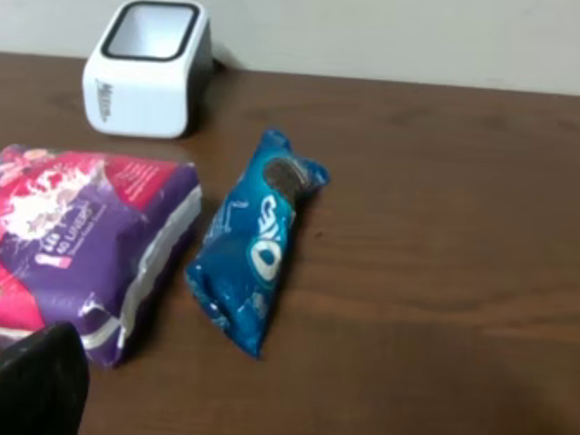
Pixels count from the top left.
In the approach direction, what's the distance between the fingertips and the blue pack?
7.0 inches

Checking alignment with the blue pack: does the arm go left or right?
left

